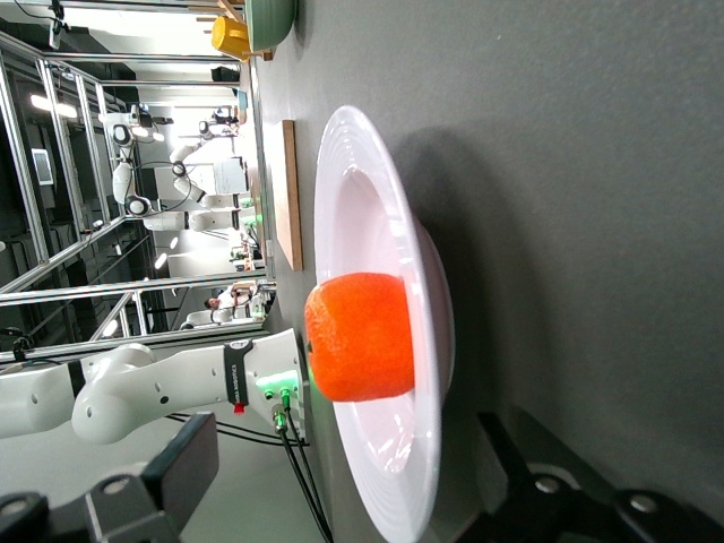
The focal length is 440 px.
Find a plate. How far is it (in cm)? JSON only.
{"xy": [368, 231], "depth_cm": 28.2}
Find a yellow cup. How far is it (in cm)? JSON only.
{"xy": [230, 34], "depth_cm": 88.0}
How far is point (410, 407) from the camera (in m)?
0.24
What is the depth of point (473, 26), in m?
0.16
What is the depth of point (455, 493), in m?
0.21
